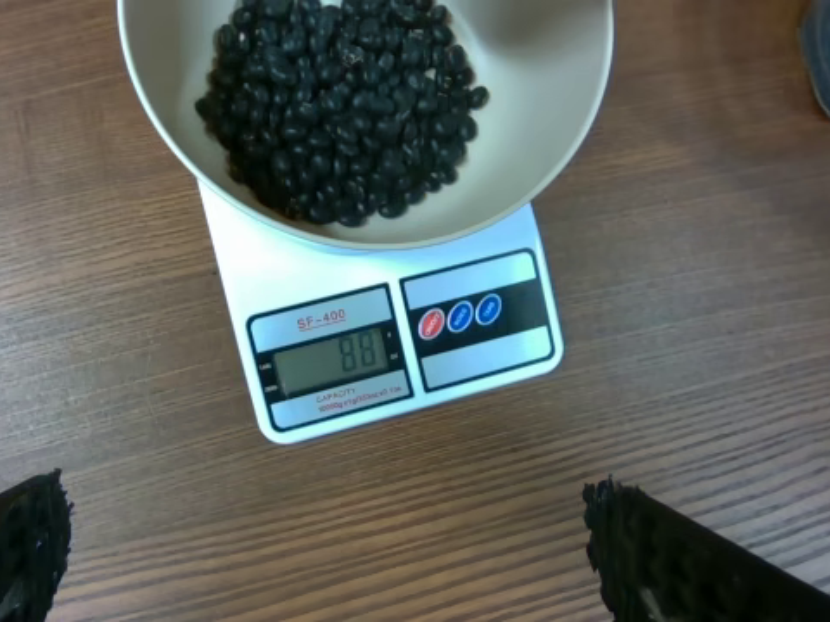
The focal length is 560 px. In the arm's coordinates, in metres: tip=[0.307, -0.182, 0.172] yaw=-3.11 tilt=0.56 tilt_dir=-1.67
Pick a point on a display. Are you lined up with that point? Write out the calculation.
Display: pixel (331, 361)
Spot straight below the gripper: (312, 421)
Error right in the image ≈ 0.009 m
Error up in the image ≈ 0.027 m
Image right, in the arm's axes = (cos(yaw), sin(yaw)) = (cos(-3.11), sin(-3.11)) = (-1.000, -0.032)
Image up, in the arm's axes = (-sin(yaw), cos(yaw)) = (0.032, -1.000)
Move = error right × image right + error up × image up = 0.009 × (-1.000, -0.032) + 0.027 × (0.032, -1.000) = (-0.008, -0.027) m
Goal = tip + move = (0.307, -0.182) + (-0.008, -0.027) = (0.299, -0.209) m
Length of the move = √((-0.008)² + (-0.027)²) = 0.028 m
Lined up (within 0.02 m)? 0.028 ≥ 0.02, so no
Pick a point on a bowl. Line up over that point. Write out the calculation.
Bowl: pixel (538, 42)
Spot straight below the gripper: (312, 421)
Error right in the image ≈ 0.089 m
Error up in the image ≈ 0.156 m
Image right, in the arm's axes = (cos(yaw), sin(yaw)) = (cos(-3.11), sin(-3.11)) = (-1.000, -0.032)
Image up, in the arm's axes = (-sin(yaw), cos(yaw)) = (0.032, -1.000)
Move = error right × image right + error up × image up = 0.089 × (-1.000, -0.032) + 0.156 × (0.032, -1.000) = (-0.084, -0.159) m
Goal = tip + move = (0.307, -0.182) + (-0.084, -0.159) = (0.223, -0.341) m
Length of the move = √((-0.084)² + (-0.159)²) = 0.180 m
Lined up before moving (within 0.02 m)? 0.180 ≥ 0.02, so no
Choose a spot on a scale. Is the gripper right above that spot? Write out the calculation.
Scale: pixel (384, 334)
Spot straight below the gripper: (312, 421)
Error right in the image ≈ 0.033 m
Error up in the image ≈ 0.040 m
Image right, in the arm's axes = (cos(yaw), sin(yaw)) = (cos(-3.11), sin(-3.11)) = (-1.000, -0.032)
Image up, in the arm's axes = (-sin(yaw), cos(yaw)) = (0.032, -1.000)
Move = error right × image right + error up × image up = 0.033 × (-1.000, -0.032) + 0.040 × (0.032, -1.000) = (-0.032, -0.041) m
Goal = tip + move = (0.307, -0.182) + (-0.032, -0.041) = (0.275, -0.223) m
Length of the move = √((-0.032)² + (-0.041)²) = 0.052 m
Lined up (within 0.02 m)? 0.052 ≥ 0.02, so no
